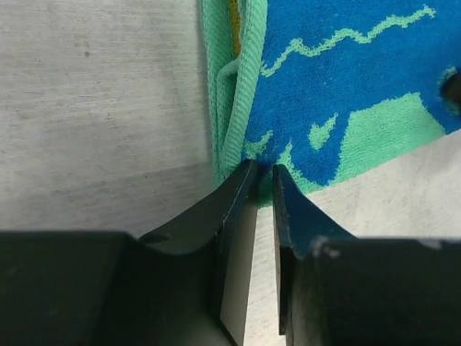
How far should the end effector advance along its axis to be level with the towel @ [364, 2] (meters)?
0.063 m
Left or right: which way must the jaws travel to line up with the towel?
right
